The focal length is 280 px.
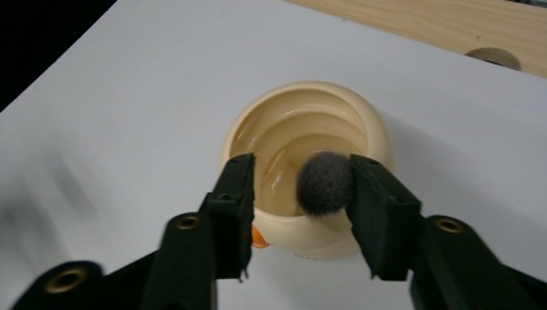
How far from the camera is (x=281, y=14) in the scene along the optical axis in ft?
1.138

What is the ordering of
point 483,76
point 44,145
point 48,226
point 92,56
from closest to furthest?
point 483,76, point 48,226, point 44,145, point 92,56

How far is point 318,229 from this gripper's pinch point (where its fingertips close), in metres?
0.042

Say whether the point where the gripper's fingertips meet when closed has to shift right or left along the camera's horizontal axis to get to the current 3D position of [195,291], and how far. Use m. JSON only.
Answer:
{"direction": "left", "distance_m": 0.023}

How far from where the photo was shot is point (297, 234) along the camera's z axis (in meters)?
0.141

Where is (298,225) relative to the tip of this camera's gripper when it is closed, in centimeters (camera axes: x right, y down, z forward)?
(0.4, 2.8, 2.6)

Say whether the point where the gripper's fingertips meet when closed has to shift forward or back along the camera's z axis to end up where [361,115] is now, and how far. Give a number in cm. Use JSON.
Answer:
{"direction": "forward", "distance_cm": 4.0}

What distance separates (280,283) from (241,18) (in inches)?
12.58

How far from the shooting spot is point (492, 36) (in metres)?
0.276

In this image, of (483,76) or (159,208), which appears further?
(159,208)

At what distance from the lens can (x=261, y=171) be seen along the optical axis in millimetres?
203

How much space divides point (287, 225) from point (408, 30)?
28.0cm

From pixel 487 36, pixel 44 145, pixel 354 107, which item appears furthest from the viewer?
pixel 44 145

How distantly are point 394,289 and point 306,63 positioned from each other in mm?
226

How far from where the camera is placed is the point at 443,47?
0.941 feet

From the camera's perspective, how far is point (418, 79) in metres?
0.256

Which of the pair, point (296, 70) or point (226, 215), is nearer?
point (226, 215)

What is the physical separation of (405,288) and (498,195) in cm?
9.5

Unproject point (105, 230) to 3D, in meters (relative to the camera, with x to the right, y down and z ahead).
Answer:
(-0.178, 0.080, 0.296)

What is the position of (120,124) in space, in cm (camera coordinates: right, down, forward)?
(-19.5, -3.9, 35.7)

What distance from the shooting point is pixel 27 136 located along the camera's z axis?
409 millimetres

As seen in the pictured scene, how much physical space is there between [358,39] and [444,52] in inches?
3.29

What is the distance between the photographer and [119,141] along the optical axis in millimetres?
345

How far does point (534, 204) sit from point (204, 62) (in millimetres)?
347

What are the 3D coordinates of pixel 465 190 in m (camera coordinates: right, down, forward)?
(0.143, 0.027, 0.208)

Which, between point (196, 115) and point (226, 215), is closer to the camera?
point (226, 215)

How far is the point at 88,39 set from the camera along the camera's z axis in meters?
0.471
